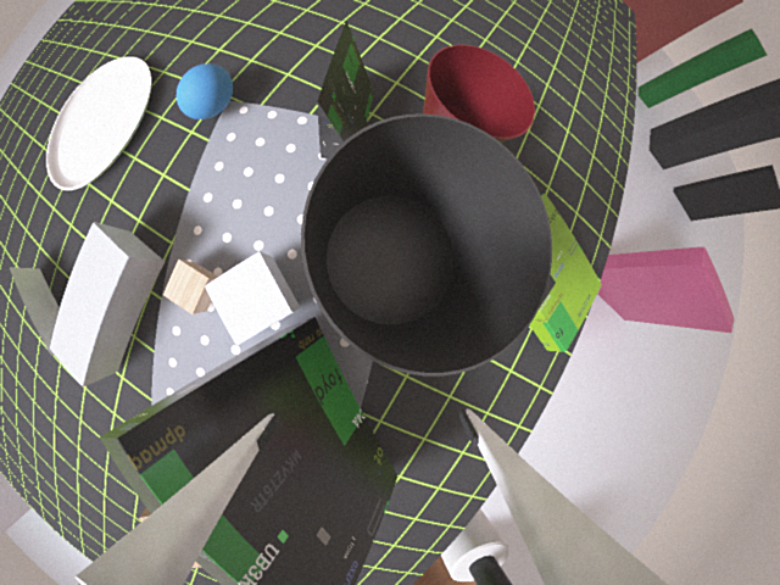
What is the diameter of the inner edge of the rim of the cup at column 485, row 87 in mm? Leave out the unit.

97

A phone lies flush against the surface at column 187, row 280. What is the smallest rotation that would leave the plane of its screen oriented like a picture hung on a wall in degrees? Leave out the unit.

90

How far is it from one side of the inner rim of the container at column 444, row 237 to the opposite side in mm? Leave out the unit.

132

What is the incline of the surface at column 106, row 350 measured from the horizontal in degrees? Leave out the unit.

90

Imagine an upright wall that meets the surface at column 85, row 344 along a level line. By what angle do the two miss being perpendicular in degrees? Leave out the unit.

1

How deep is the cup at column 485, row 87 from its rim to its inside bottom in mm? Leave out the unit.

79

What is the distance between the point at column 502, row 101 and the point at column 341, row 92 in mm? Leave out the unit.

155

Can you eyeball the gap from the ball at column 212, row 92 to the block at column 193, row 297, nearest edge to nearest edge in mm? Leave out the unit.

135

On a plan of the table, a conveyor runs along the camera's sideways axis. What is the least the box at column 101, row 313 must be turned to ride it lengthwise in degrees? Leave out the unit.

56

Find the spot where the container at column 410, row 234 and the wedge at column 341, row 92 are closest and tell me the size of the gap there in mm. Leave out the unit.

36

